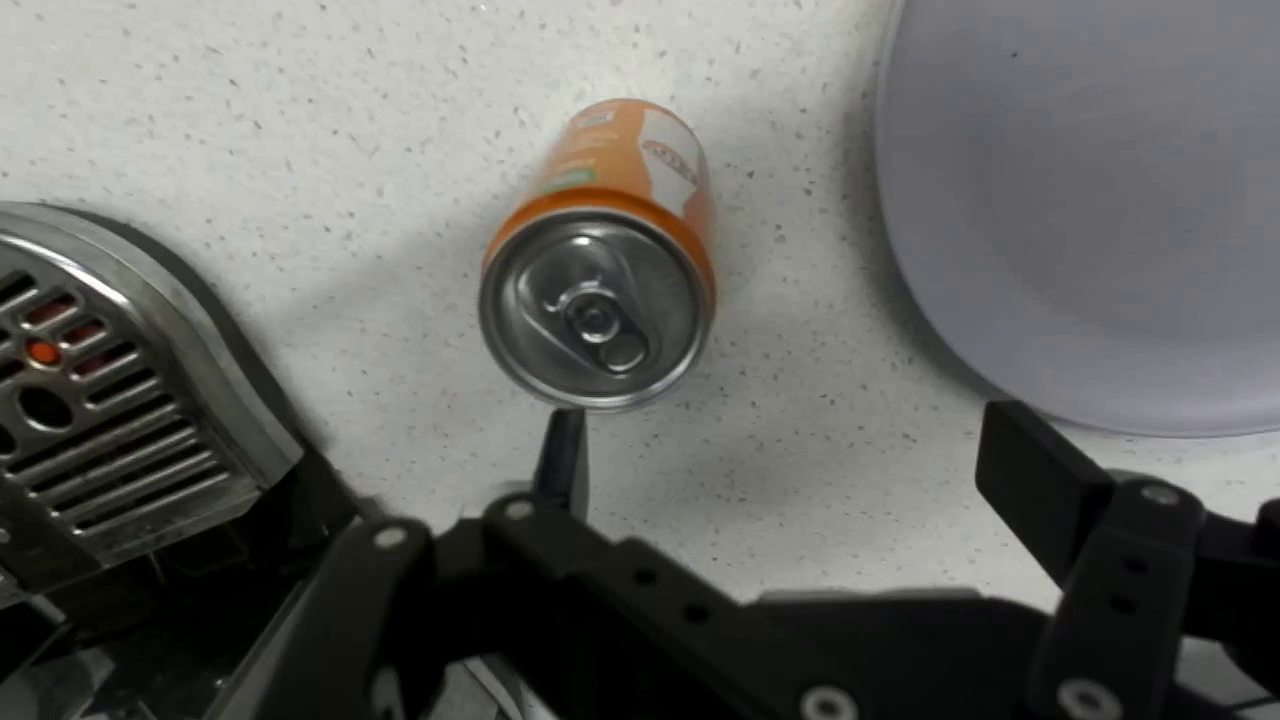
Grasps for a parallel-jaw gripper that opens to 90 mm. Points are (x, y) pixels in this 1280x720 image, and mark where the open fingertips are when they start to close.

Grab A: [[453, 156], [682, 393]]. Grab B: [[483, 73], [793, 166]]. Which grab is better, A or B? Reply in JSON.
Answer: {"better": "A", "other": "slips"}

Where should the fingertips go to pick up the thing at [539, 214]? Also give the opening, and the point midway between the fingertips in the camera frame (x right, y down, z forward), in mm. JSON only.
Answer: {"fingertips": [[464, 222], [748, 293]], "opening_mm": 76, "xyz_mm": [-10, -24, 191]}

